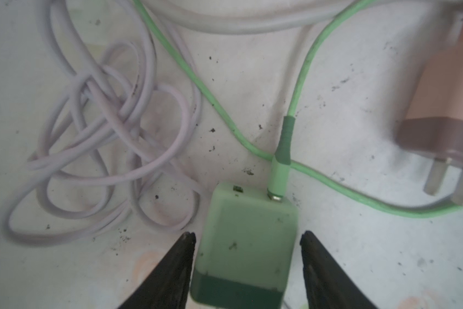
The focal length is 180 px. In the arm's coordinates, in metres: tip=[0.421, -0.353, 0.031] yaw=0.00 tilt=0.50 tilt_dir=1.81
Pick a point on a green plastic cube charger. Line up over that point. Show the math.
Green plastic cube charger: at (241, 272)
Where the gripper would land: (246, 245)
Offset right in the image: about 0.000 m
Offset up in the image: about -0.001 m
Image right, in the arm's axes = (cos(yaw), sin(yaw)) = (cos(0.00), sin(0.00)) = (1.000, 0.000)
Image up, in the arm's axes = (-sin(yaw), cos(yaw)) = (0.000, 1.000)
Move = offset right * image right + offset up * image up = 0.000 * (1.000, 0.000) + (-0.001) * (0.000, 1.000) = (0.000, -0.001) m
New position = tip + move = (0.421, -0.353) + (0.000, -0.001) = (0.421, -0.354) m
Length of the move = sqrt(0.000^2 + (-0.001)^2) = 0.001 m
Lined up already (within 0.02 m)? 0.001 < 0.02, so yes
